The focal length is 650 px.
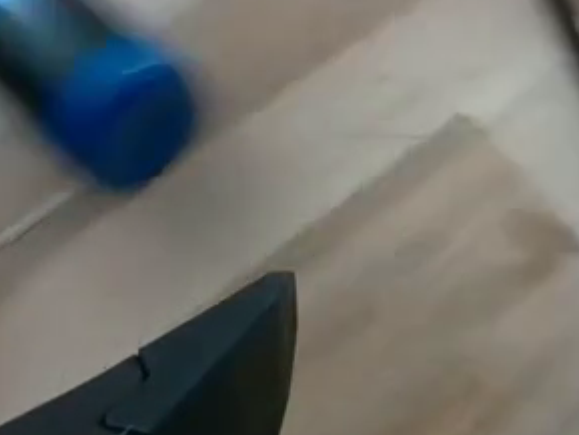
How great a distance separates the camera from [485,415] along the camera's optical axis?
0.449ft

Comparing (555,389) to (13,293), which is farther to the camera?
(13,293)

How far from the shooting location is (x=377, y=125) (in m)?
0.158

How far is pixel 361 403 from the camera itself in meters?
0.143

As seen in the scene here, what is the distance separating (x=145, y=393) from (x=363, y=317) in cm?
8.5

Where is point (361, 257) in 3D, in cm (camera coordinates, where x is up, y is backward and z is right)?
(-0.9, -15.1, 1.7)

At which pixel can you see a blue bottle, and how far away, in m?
(35, 35), 0.148 m

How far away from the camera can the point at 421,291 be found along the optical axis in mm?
146

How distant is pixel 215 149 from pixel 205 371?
0.322 ft

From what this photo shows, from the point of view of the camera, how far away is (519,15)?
0.158 m

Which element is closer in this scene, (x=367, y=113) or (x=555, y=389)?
(x=555, y=389)

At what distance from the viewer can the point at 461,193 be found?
0.150 m

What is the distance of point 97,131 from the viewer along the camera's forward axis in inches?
5.70

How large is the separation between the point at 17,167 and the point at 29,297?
33 millimetres

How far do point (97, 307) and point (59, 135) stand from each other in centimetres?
4.0

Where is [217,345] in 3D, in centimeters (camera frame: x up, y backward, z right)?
(-1.5, -7.8, -0.8)

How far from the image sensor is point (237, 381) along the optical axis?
8.0 centimetres
